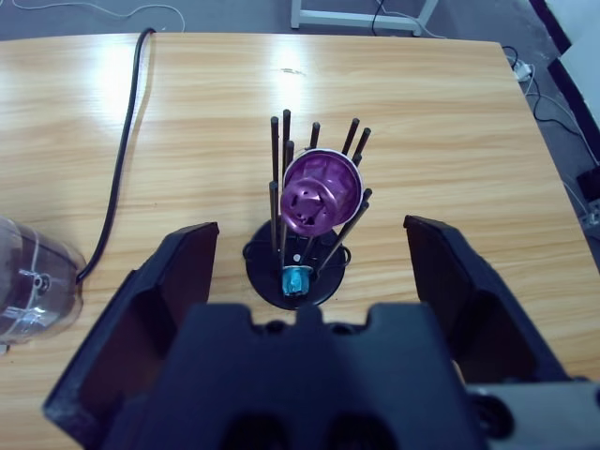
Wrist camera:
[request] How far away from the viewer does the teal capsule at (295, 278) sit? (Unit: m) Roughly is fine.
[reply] 0.24 m.
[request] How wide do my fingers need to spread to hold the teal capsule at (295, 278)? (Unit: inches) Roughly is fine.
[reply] 1 in.
